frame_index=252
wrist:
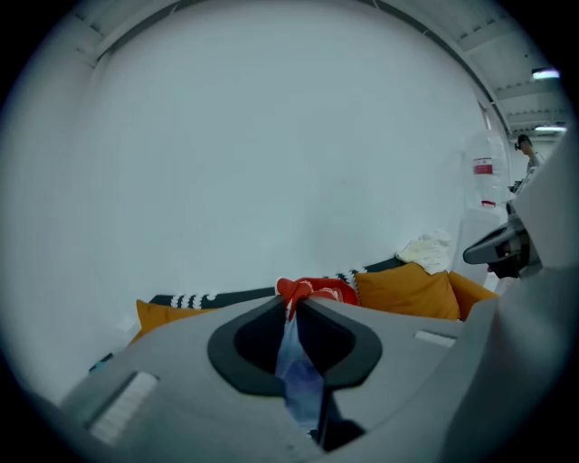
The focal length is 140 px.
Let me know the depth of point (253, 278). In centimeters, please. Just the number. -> 51.3
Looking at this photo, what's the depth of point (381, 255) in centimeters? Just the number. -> 55.2
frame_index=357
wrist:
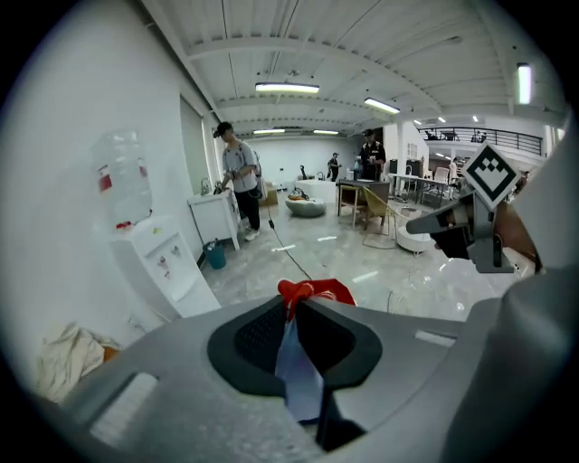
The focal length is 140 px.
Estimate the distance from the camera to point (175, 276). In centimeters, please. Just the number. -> 58.1
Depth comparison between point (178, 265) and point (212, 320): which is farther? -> point (178, 265)
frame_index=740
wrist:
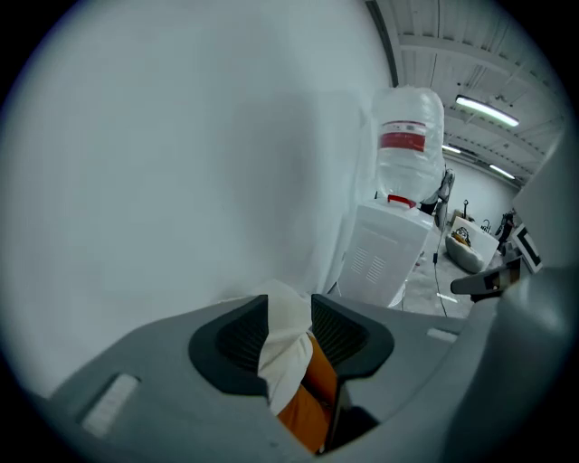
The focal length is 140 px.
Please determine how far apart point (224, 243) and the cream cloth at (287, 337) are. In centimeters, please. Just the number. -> 15.1
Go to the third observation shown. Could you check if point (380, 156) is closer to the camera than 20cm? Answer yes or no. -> No.
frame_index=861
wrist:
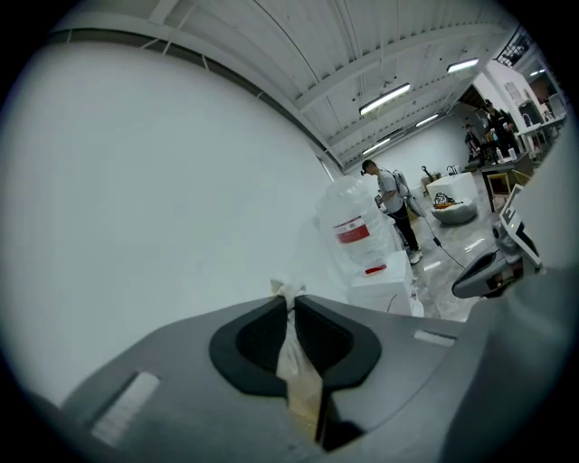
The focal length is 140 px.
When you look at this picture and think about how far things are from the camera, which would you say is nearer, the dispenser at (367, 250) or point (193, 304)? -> point (193, 304)
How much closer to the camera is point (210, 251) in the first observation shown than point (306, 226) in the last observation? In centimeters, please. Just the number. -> 20.8
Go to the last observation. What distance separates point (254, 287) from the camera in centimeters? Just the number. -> 32.6
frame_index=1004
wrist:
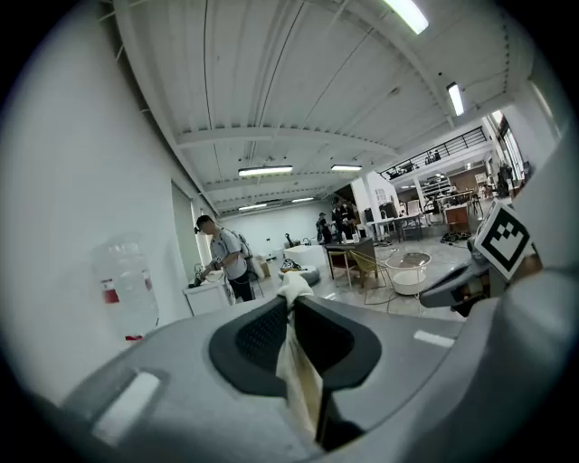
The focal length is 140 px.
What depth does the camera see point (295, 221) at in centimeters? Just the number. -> 523.8
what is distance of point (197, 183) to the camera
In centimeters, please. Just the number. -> 255.2
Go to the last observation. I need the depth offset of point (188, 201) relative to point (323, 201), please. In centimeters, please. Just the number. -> -286.3
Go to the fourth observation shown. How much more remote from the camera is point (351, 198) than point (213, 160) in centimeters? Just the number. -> 19.8
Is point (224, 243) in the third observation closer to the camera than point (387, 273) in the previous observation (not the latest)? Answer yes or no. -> Yes.
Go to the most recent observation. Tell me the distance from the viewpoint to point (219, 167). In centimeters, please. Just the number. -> 257.9
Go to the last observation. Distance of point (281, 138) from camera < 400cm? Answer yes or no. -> Yes.
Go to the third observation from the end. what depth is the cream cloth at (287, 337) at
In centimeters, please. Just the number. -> 14.0
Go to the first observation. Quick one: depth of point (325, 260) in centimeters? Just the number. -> 52.7
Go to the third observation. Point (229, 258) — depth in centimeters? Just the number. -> 20.0
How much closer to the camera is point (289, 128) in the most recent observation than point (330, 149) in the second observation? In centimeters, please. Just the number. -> 309.2
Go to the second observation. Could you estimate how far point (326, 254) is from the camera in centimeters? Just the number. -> 150.6
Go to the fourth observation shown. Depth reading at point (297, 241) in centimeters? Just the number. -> 56.2
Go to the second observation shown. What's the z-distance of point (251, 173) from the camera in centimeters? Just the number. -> 164.8
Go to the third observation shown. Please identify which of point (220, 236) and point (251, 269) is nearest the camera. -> point (220, 236)
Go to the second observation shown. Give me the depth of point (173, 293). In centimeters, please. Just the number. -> 53.1
